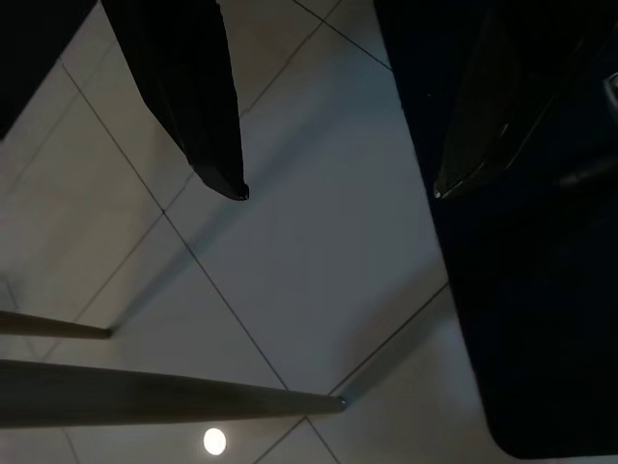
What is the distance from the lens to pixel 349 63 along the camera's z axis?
866mm

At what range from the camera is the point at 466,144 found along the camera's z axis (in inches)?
3.61

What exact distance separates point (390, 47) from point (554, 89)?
85.1 cm

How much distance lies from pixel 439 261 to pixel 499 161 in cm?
68.2

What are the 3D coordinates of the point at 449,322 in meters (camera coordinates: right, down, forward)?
(0.263, 0.156, 0.715)

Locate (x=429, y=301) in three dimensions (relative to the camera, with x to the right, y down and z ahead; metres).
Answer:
(0.233, 0.120, 0.739)

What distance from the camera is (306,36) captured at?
3.032 feet

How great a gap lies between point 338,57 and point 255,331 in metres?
0.66

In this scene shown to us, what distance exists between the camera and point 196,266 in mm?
998

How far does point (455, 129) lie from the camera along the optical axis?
0.10 meters

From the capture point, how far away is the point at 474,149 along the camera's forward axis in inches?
3.48

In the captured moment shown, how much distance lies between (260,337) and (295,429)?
0.21 meters

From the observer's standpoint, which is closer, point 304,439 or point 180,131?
point 180,131

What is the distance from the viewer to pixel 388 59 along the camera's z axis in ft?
2.69

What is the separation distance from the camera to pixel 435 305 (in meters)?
0.73

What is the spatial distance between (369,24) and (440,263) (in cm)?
55.1

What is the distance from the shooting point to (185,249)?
1.02m

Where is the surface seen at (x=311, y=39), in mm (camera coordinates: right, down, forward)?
(6, -480, 916)

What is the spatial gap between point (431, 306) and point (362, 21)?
25.28 inches
